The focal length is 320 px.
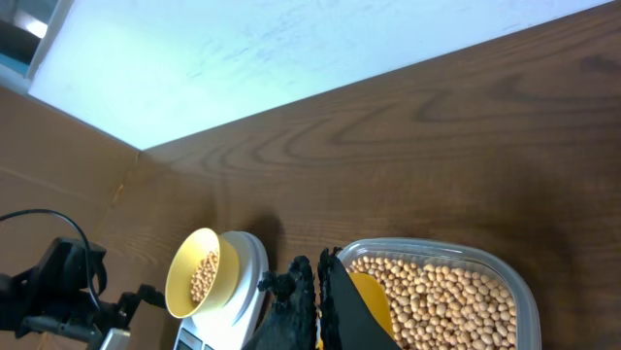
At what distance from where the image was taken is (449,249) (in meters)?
0.243

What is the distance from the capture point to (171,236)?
2.267 feet

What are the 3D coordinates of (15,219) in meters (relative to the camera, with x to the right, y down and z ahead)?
(-0.820, 0.128, 0.874)

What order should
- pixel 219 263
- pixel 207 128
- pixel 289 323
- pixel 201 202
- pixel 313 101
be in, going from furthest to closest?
1. pixel 207 128
2. pixel 201 202
3. pixel 313 101
4. pixel 219 263
5. pixel 289 323

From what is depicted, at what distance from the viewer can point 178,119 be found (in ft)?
2.663

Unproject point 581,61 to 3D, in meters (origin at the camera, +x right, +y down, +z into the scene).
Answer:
(0.269, -0.110, 0.307)

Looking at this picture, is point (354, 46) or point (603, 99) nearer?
point (603, 99)

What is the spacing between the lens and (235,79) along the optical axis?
59.7 centimetres

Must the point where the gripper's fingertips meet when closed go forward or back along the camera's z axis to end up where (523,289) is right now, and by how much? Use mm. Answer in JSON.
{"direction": "forward", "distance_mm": 105}

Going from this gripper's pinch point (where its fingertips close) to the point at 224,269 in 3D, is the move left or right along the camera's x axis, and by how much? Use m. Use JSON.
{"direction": "left", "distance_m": 0.107}

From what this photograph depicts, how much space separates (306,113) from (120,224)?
2.314ft

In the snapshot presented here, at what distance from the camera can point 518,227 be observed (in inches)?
10.98

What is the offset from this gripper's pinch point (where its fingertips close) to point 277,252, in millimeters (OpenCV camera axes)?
(-43, 80, 364)

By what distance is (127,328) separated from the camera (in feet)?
1.438

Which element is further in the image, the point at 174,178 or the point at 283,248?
the point at 174,178

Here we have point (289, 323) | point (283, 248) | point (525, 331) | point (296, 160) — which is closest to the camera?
point (289, 323)

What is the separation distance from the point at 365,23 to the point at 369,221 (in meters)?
0.258

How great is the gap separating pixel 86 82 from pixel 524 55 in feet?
2.889

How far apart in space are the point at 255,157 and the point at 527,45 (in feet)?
1.479

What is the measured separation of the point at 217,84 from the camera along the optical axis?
624 millimetres

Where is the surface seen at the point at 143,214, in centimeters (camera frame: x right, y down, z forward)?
(-44.7, 11.1, 85.1)

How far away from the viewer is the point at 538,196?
0.279 metres

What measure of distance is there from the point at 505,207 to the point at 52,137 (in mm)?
1162

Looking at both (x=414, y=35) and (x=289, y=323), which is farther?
(x=414, y=35)

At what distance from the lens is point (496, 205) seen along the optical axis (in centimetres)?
29.8

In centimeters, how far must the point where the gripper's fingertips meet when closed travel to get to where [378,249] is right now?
20.1

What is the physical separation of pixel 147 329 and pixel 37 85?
0.727 m
